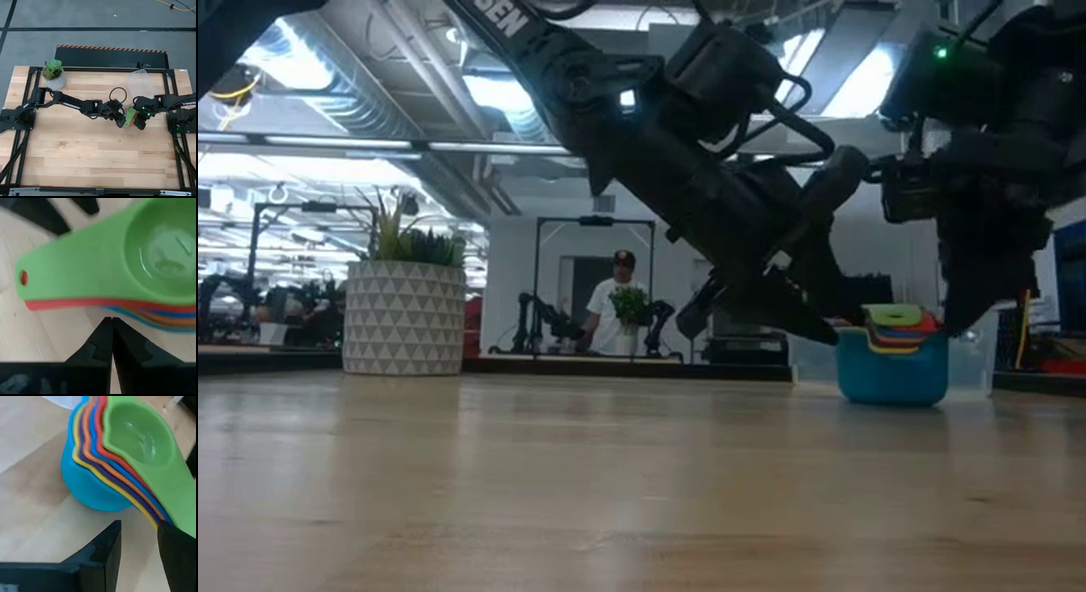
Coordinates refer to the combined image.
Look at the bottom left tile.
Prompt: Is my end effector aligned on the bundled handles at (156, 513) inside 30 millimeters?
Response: Yes.

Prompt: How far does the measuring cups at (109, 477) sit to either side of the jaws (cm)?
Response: 1.8 centimeters left.

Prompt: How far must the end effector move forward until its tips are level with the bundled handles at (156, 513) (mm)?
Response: 7 millimeters.

